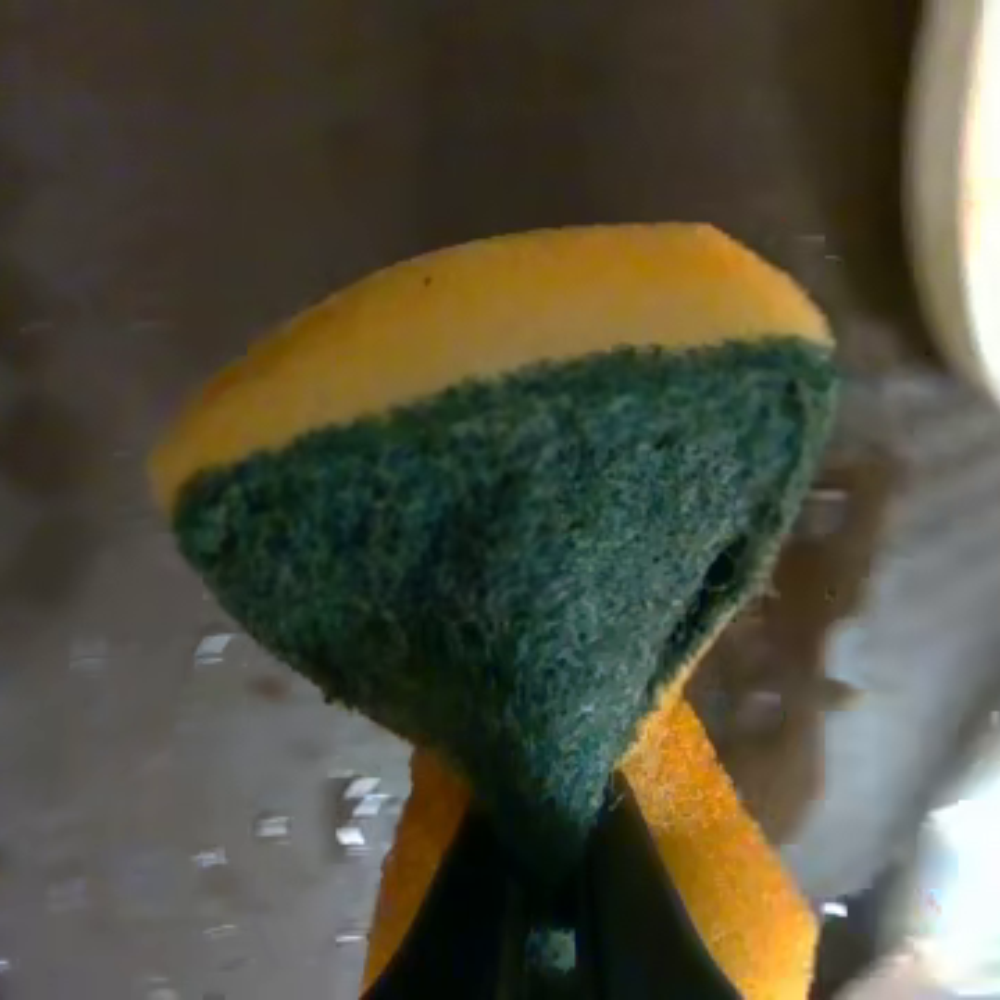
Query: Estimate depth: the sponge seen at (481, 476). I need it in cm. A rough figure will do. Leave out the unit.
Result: 7
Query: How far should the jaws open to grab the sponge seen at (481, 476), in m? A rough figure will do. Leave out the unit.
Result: 0.05
